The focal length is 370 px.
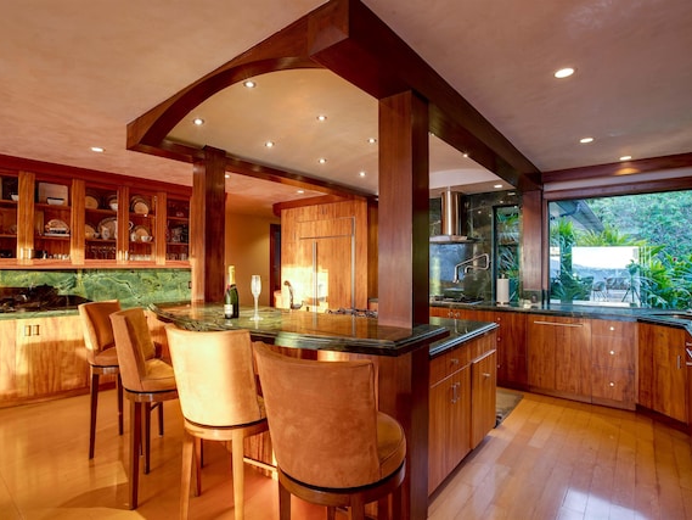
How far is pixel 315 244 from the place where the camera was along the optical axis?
6429 millimetres

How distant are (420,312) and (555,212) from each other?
3583mm

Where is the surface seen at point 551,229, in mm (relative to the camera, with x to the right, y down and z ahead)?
(2586, -383, 4741)

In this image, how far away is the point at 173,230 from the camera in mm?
5112

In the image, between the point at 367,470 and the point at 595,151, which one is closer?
the point at 367,470

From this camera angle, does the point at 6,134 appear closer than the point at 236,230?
Yes

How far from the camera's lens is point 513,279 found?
5004 millimetres

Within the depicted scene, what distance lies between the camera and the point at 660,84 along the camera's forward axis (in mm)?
2312

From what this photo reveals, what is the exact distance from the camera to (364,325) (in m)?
2.08

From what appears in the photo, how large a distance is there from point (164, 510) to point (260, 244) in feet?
23.7

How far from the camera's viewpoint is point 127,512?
202 centimetres

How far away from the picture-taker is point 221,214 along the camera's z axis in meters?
3.30

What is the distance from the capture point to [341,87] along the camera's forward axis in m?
2.37

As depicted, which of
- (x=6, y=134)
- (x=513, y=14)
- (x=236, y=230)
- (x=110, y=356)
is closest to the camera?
(x=513, y=14)

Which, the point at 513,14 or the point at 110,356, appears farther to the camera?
the point at 110,356

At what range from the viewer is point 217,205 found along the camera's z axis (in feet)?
10.7

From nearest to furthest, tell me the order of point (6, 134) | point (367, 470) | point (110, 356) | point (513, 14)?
point (367, 470) < point (513, 14) < point (110, 356) < point (6, 134)

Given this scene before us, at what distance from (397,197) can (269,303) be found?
7.60 m

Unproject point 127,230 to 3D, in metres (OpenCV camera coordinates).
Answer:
(-2.73, -0.36, 4.58)

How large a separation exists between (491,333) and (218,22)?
8.78 ft

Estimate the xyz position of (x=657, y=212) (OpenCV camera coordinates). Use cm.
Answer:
(337, -51, 410)

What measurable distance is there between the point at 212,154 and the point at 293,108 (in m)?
1.07

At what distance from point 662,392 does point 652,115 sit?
7.74 feet
